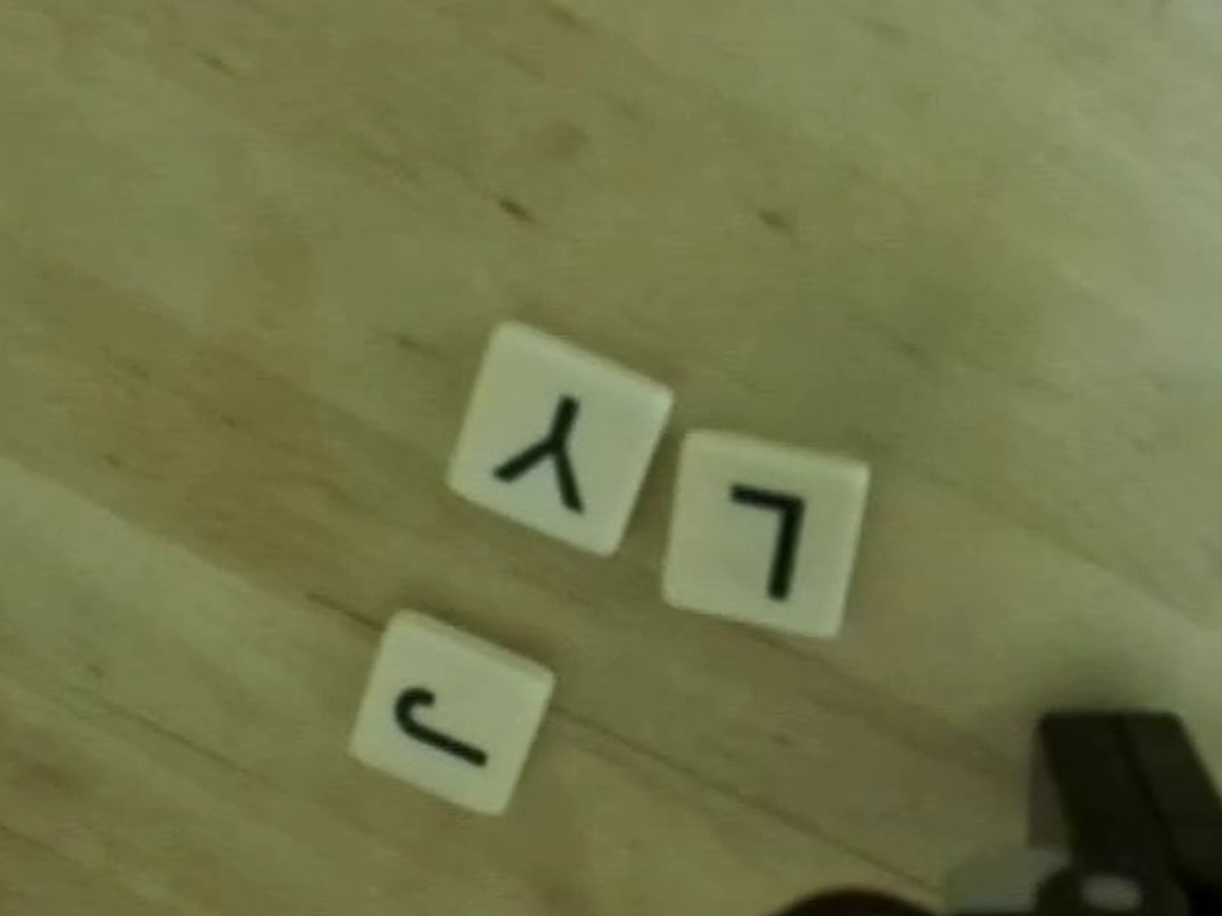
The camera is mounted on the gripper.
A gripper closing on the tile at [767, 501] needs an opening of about 1.9 cm.
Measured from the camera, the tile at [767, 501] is 16.4 cm away.
